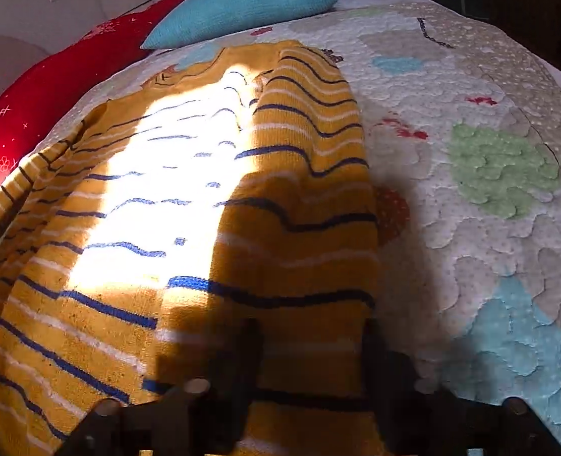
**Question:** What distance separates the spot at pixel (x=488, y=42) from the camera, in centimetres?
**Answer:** About 26.8cm.

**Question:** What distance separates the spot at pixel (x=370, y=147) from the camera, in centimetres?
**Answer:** About 19.1cm.

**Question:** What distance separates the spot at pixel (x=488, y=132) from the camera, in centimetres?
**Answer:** About 17.5cm.

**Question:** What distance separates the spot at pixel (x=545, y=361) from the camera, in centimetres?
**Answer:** About 8.3cm.

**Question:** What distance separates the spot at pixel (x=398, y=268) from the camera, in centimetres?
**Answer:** About 13.0cm.

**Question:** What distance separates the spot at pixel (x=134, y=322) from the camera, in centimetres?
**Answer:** About 14.0cm.

